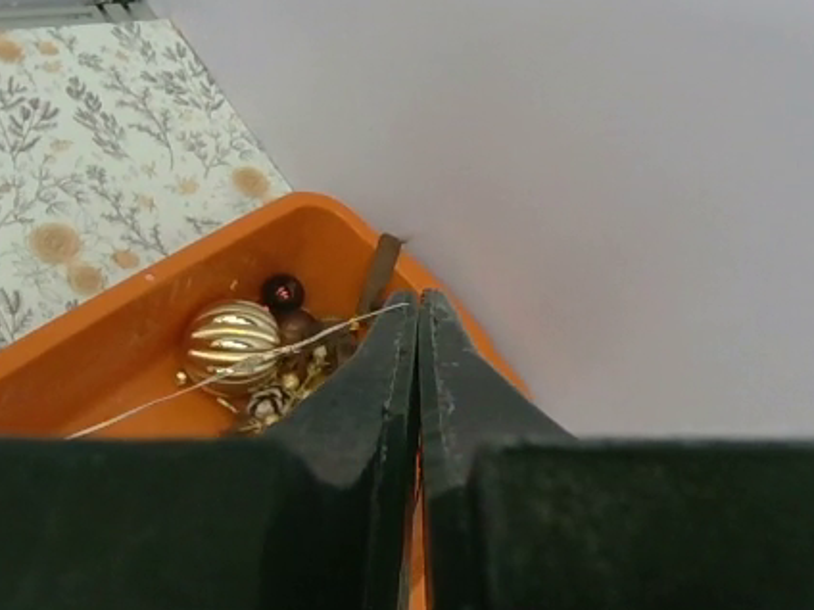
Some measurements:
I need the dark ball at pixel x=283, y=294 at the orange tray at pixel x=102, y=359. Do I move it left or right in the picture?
left

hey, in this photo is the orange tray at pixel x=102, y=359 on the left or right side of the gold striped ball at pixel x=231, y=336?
left

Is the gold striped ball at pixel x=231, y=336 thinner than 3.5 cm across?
no

